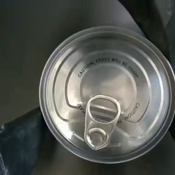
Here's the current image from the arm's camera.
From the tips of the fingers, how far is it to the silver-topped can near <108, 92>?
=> ~0.8 inches
